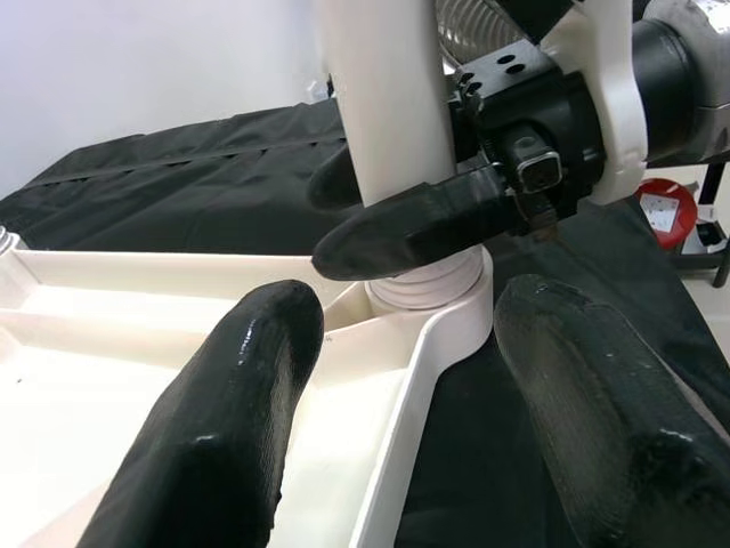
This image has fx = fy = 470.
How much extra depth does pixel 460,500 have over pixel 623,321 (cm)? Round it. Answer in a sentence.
The depth gap between pixel 623,321 and the farther pixel 460,500 is 9 centimetres.
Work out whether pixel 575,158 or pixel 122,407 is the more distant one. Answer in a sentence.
From the camera's viewpoint, the farther of pixel 575,158 and pixel 122,407 is pixel 122,407.
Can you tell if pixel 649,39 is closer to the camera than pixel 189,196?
yes
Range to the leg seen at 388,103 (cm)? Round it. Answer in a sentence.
The depth of the leg seen at 388,103 is 15 centimetres.
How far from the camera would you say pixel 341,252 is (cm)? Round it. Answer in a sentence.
The z-distance from the camera to pixel 341,252 is 17 centimetres.
